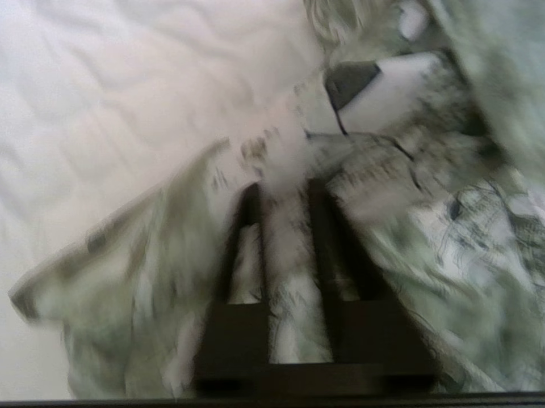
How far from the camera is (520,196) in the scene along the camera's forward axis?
12.58 inches

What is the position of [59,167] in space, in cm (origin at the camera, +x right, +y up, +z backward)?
(-17.6, 3.0, -29.3)

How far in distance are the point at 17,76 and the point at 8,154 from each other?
0.072 metres

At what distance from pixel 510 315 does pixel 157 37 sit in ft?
1.265

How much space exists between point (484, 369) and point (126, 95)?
368 millimetres

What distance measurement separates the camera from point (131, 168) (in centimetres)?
29.6

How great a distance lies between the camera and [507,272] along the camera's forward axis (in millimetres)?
315

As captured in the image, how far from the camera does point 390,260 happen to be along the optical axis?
0.293 metres

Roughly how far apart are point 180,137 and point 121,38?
0.115 metres

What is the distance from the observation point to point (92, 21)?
1.085 ft

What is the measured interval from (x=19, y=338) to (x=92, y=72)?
0.227 metres

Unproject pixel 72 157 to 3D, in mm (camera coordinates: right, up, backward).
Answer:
(-167, 38, -296)

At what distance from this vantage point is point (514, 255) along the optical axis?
0.317m

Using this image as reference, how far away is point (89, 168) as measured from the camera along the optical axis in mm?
295

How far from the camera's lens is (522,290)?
1.015ft

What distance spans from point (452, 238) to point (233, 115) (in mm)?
216

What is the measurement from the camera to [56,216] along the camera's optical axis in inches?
11.18

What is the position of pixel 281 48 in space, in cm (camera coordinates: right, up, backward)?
(0.7, 14.2, -33.8)
